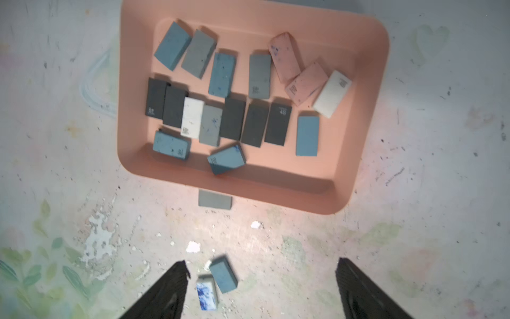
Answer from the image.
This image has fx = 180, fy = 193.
Query: Taking image rows numbered from the top, is the row of the pale eraser at (194, 105) minus the row of the blue eraser at (176, 41) negative or positive?
Result: positive
Query: Does hugging the right side of the frame give less or more clearance from the blue eraser at (176, 41) than hugging the left side?
Result: more
Query: Should someone who says the pale eraser at (194, 105) appears right of the gripper in the wrist camera view be corrected?
Result: yes
Query: From the camera's spot, on which side of the blue eraser at (176, 41) should I tell someone to look for the black eraser at (280, 111), right or left?
Result: right
